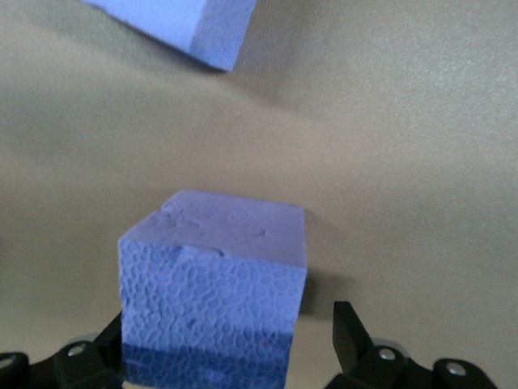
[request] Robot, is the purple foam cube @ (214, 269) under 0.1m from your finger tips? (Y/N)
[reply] Y
